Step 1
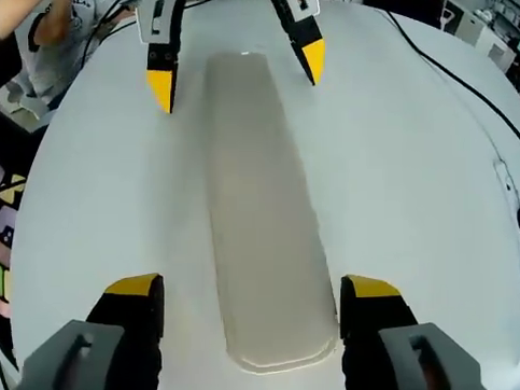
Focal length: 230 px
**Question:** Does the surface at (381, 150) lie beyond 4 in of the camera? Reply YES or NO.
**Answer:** YES

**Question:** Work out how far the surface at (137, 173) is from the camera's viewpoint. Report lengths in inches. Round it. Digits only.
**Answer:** 6

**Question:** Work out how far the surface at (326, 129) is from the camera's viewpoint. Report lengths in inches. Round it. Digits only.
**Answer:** 7

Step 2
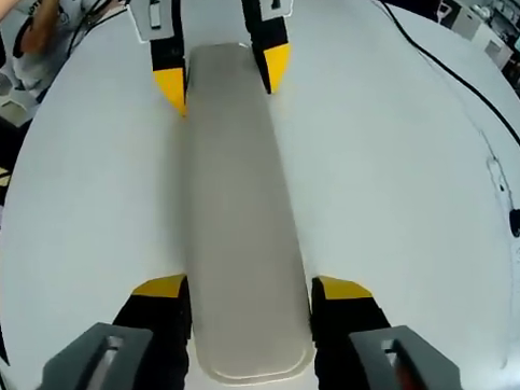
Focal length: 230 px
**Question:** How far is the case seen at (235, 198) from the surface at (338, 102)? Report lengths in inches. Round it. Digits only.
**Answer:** 5

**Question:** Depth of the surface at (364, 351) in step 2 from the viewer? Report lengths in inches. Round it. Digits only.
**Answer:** 2

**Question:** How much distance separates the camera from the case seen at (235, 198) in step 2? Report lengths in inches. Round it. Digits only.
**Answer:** 4

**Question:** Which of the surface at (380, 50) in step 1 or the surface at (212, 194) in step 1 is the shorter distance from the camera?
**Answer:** surface at (212, 194) in step 1

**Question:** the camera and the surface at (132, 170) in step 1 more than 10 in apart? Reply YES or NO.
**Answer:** NO

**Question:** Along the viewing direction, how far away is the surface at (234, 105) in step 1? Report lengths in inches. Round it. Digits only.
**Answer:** 7

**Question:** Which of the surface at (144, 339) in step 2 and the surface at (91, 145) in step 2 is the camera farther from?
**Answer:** surface at (91, 145) in step 2

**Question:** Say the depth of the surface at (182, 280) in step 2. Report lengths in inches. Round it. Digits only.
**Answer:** 4

